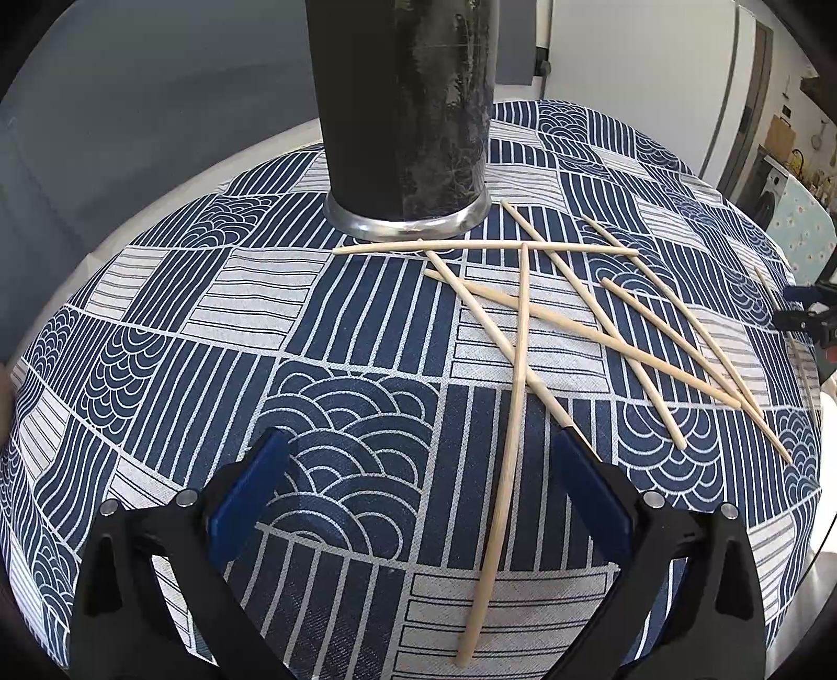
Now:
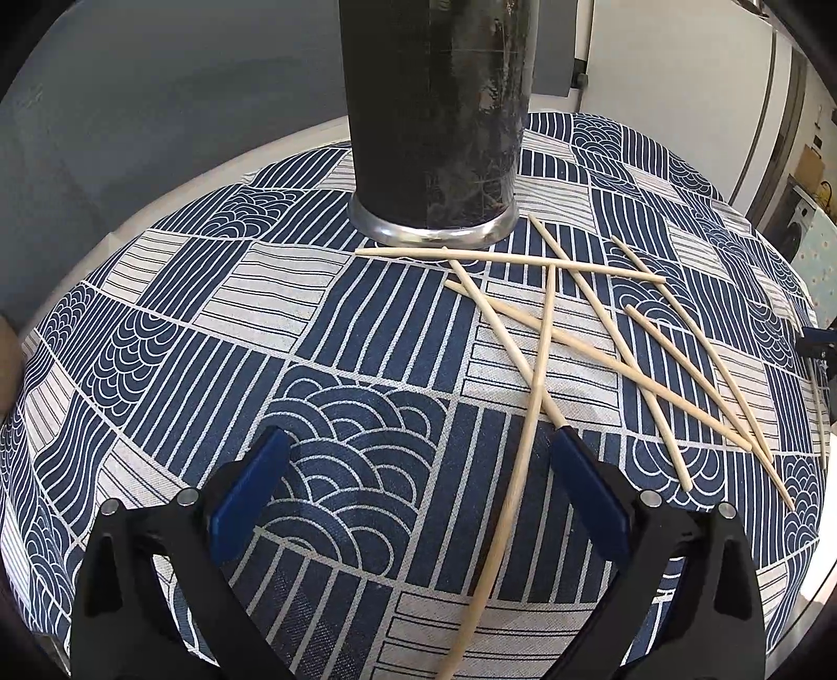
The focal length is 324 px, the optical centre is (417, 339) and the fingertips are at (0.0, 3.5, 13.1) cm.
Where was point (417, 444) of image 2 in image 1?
[414, 426]
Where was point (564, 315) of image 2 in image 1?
[543, 292]
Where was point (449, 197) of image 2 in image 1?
[422, 189]
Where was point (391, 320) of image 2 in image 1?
[376, 311]
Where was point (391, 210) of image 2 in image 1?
[366, 205]
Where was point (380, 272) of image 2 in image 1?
[361, 267]
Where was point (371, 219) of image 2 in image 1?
[347, 216]
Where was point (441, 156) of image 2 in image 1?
[412, 150]
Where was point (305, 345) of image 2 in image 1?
[294, 341]
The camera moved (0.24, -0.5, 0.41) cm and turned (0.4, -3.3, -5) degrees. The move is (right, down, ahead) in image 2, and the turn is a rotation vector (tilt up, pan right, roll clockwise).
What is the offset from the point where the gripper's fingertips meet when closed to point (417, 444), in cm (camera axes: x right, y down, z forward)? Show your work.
Same point in image 1: (414, 426)
Lens distortion: too large to triangulate
Estimated depth ≈ 11.4 cm
Right of the camera ≈ 0.0 cm
Down from the camera ≈ 3.9 cm
From the fingertips = (right, down, depth) - fingertips = (0.0, 3.9, 11.4) - (0.0, 3.5, 13.1) = (0.0, 0.4, -1.7) cm
Between the fingers? yes
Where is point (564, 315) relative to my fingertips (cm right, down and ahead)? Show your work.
Same point in image 1: (543, 292)
Lens distortion: small
Without the rotation = (543, 292) rotated by (-0.4, 3.3, 5) degrees = (569, 305)
Shift in y = 305 - 315 = -10 px
Pixels from centre = 305 - 339 = -34 px
Depth = (focal length · move down - pixels from centre · move ahead) / shift = (324 · (-0.5) - (-34) · 0.41) / (-10) = (-162 - (-13.94)) / (-10) = -148.06 / (-10) = 14.8 cm
Right of the camera ≈ 7.3 cm
Down from the camera ≈ -1.2 cm
From the fingertips = (right, down, depth) - fingertips = (7.3, -1.2, 14.8) - (0.0, 3.5, 13.1) = (7.3, -4.7, 1.7) cm
Between the fingers? no
